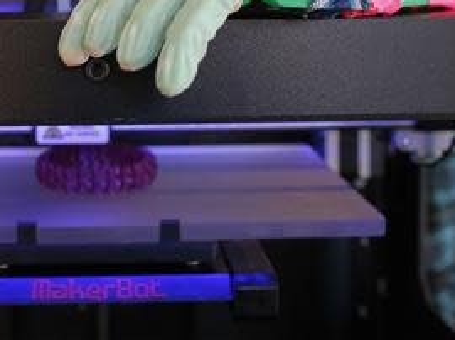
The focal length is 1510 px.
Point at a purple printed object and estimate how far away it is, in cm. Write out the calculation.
Pixel: (96, 169)
Edges: (37, 169), (157, 167)
Size in the image = √((157 − 37)² + (169 − 167)²) = 120 px
Actual size ≈ 6.5 cm
Distance from the camera = focal length × actual size ÷ size in the image = 1510 × 6.5 ÷ 120 = 81.8 cm
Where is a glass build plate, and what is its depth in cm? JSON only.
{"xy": [135, 216], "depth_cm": 77.6}
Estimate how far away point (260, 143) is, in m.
0.926
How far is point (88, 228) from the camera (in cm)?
76.0
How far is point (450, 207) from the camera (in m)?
0.976
